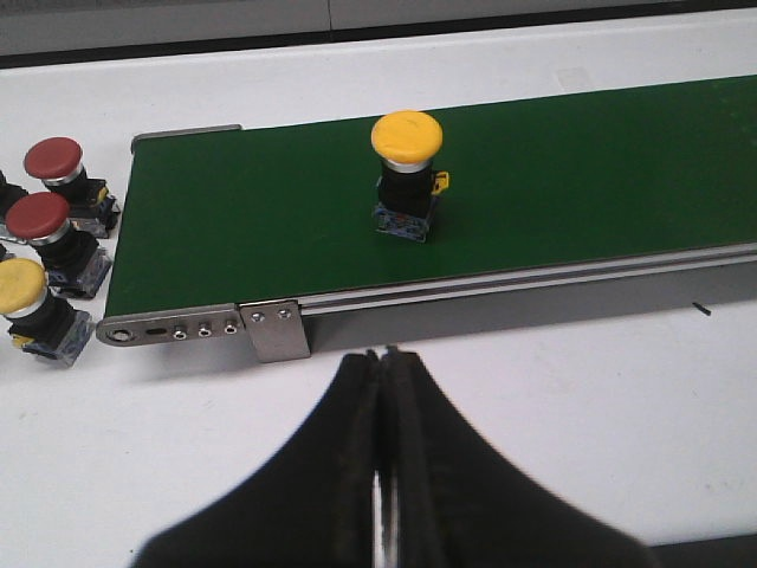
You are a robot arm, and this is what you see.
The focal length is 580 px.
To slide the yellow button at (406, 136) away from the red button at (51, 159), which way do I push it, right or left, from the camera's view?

right

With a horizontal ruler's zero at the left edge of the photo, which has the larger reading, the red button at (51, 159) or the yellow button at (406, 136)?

the yellow button

